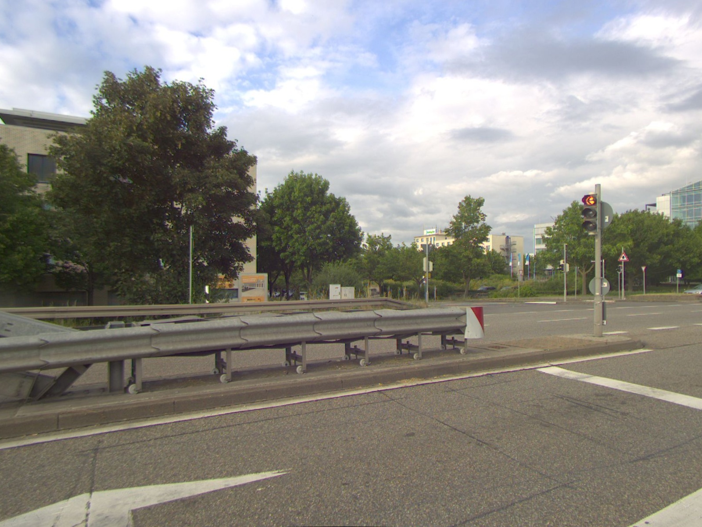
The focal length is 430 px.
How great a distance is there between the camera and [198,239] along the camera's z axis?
18077 millimetres

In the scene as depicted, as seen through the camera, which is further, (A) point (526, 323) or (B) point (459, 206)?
(B) point (459, 206)

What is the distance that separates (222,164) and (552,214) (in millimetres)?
47206

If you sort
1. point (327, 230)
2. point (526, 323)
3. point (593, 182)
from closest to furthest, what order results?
1. point (593, 182)
2. point (526, 323)
3. point (327, 230)

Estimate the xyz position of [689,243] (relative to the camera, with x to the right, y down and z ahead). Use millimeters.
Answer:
(39350, -2160, 51036)

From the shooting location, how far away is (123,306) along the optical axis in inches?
513

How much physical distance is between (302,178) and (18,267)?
28.6 meters

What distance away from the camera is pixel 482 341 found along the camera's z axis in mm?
8305

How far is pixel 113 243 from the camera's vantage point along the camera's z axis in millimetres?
15334

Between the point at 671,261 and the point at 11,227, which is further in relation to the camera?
the point at 671,261

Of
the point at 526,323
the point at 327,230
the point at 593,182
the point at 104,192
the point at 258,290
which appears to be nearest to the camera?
the point at 593,182

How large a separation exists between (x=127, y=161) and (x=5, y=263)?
428 inches

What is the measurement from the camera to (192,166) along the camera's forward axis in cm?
1618

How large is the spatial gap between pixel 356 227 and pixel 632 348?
36.8 meters

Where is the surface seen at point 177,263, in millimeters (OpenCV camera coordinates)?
(-6679, -6, 16489)

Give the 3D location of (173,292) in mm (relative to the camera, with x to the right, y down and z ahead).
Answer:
(-6731, 1065, 16259)

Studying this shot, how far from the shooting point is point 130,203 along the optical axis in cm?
1563

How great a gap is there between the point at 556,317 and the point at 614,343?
7301mm

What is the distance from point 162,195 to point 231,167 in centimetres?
357

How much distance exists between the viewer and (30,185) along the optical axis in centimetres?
3326

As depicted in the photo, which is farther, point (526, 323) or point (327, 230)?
point (327, 230)

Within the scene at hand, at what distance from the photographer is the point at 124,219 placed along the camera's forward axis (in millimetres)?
15681

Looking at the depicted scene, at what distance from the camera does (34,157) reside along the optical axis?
33.6 metres
